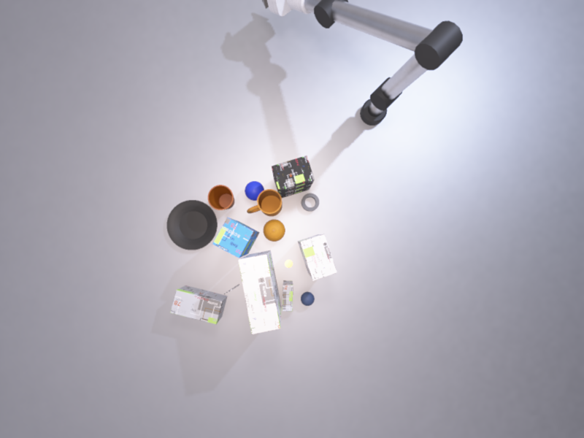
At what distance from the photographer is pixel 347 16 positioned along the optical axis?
0.703 metres

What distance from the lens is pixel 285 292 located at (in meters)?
0.857

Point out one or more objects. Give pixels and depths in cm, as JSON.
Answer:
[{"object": "box", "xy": [236, 238], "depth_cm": 74.9}, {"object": "cup", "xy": [220, 198], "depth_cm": 94.5}]

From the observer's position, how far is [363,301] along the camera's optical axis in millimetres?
942

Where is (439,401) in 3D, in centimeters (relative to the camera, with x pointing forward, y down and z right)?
(93.2, 53.3, 42.8)

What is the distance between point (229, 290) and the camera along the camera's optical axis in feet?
3.059

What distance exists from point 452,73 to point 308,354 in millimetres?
956

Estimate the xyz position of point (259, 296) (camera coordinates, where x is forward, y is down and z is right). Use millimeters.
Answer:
(712, 173, -72)

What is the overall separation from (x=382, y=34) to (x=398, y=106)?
1.158 ft

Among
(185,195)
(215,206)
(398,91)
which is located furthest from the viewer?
(185,195)

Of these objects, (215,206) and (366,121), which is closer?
(215,206)

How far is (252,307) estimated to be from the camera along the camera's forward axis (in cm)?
71.0

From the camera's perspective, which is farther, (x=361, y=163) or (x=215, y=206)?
(x=361, y=163)

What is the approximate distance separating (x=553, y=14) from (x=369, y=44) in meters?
0.595

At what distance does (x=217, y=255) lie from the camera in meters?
0.940

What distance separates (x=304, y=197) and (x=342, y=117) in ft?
0.901

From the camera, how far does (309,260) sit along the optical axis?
30.51 inches

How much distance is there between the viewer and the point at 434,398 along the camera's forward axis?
0.932 metres
